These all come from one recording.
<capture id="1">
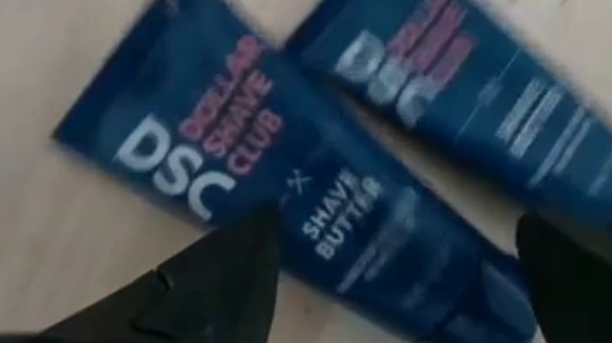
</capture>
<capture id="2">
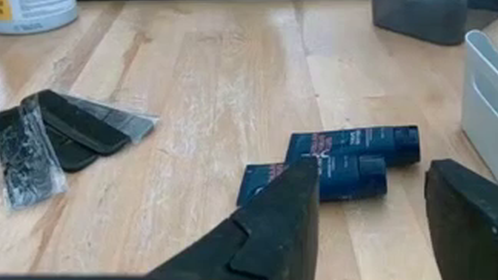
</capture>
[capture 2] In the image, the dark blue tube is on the right.
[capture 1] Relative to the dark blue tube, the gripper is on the right.
